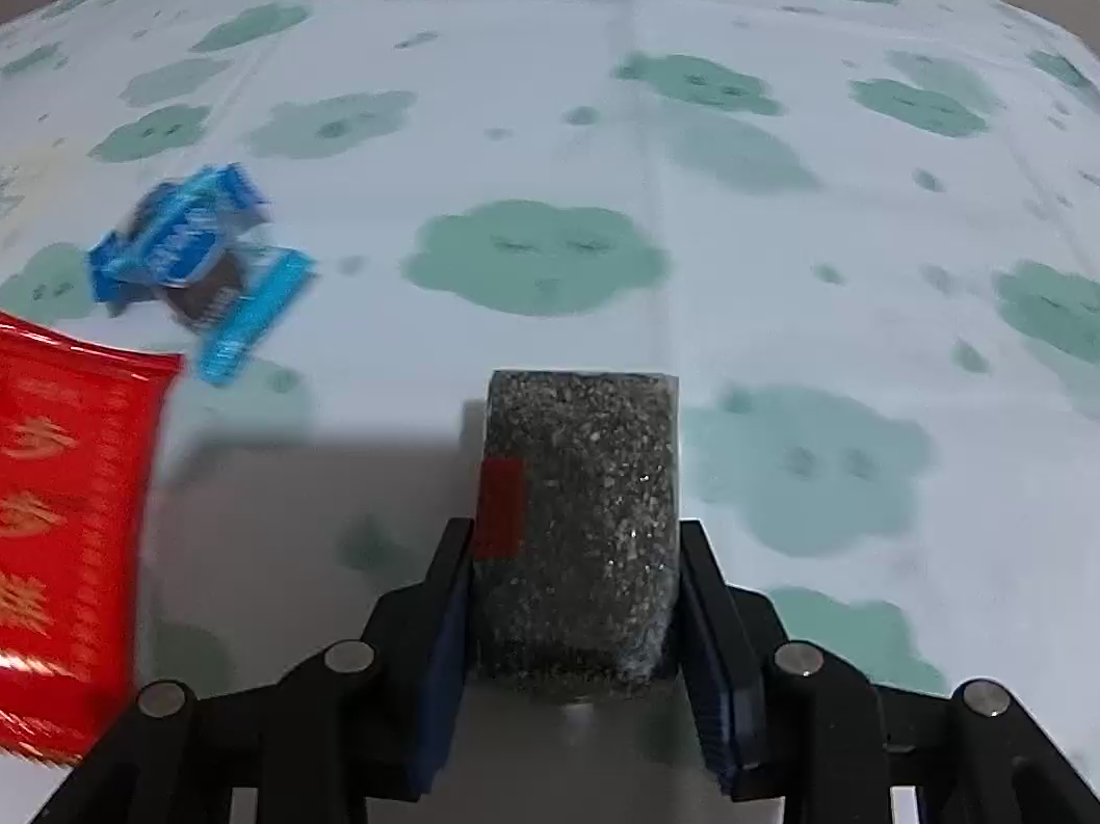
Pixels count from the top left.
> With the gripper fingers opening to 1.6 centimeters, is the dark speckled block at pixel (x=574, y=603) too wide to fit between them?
yes
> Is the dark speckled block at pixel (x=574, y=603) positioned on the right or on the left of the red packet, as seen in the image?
right
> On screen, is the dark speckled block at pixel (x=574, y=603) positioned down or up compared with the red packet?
down
